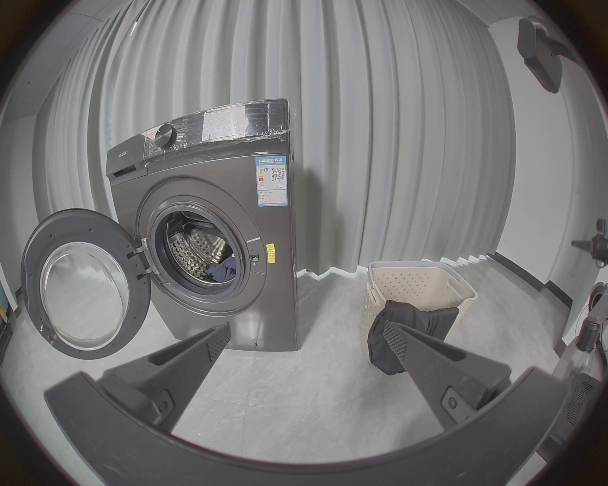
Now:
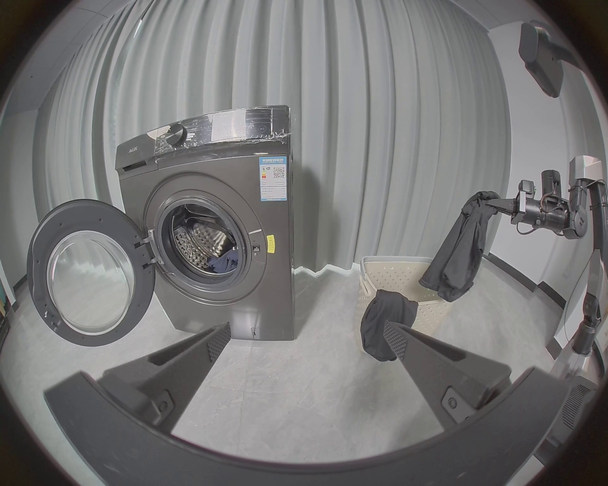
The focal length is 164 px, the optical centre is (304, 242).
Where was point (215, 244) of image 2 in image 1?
[214, 249]
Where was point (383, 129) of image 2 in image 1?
[387, 127]
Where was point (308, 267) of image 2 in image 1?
[312, 270]
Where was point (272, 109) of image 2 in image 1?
[269, 103]
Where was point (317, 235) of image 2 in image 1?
[321, 239]
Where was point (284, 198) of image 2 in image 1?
[284, 203]
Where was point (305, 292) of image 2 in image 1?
[308, 298]
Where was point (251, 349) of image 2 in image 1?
[254, 360]
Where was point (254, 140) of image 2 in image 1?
[249, 138]
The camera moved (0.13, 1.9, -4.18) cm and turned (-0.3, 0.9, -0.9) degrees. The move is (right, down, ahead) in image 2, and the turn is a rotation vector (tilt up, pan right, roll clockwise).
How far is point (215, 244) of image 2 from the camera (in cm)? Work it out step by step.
In image 1: (214, 249)
Lens distortion: too large to triangulate
Depth ≈ 79.3 cm
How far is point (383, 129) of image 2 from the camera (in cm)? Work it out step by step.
In image 1: (387, 127)
Lens distortion: too large to triangulate
Depth ≈ 81.4 cm
